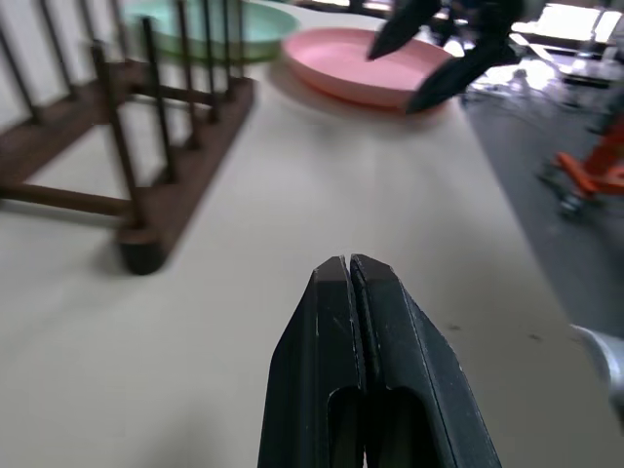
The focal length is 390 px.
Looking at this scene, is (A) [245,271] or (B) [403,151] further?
(B) [403,151]

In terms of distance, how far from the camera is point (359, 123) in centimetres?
33.6

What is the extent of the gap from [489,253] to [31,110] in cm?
29.2

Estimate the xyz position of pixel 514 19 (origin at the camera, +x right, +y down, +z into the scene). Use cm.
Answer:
(14.9, -16.0, 28.1)

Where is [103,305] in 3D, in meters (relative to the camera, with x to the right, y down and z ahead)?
(-0.092, 0.031, 0.170)

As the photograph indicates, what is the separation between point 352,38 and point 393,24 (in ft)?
0.57

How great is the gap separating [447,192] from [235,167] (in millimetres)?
147

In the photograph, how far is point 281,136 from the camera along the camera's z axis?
0.30 meters

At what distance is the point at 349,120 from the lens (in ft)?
1.11

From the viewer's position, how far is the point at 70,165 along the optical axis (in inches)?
9.58

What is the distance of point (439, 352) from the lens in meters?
0.07

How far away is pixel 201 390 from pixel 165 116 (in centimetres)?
12.7

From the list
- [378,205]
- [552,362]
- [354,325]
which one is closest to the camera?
[354,325]

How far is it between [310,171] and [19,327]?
0.18m

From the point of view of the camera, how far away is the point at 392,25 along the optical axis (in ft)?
1.08

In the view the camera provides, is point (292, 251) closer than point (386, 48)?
Yes

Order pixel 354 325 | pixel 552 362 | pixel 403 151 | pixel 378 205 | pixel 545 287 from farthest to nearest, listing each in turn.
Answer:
pixel 403 151 → pixel 378 205 → pixel 545 287 → pixel 552 362 → pixel 354 325

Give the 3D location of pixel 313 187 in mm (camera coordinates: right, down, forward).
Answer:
(1, -32, 255)

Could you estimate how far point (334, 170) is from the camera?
273 millimetres

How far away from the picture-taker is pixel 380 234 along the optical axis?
0.23 metres

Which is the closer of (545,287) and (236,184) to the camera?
(545,287)

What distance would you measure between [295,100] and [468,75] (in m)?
0.15

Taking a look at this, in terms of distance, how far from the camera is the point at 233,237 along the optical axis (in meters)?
0.21
